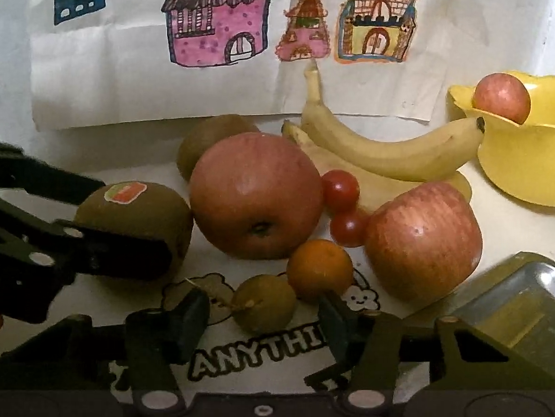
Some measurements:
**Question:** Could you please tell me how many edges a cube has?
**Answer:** A cube has twelve edges.

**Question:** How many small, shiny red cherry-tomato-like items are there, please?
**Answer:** Two of them

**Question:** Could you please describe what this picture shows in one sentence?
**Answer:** Black gripper fingers reach over a pale surface with assorted fruit on it, next to a yellow bowl and in front of a paper with colorful drawings of buildings.

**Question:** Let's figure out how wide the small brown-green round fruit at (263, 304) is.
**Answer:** 3.0 cm.

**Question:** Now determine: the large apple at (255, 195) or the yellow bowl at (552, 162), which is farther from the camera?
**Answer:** The yellow bowl.

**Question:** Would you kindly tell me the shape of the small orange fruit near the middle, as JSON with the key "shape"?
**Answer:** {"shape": "round"}

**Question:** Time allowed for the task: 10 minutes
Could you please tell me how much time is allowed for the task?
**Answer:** The time allowed for the task is 10 minutes.

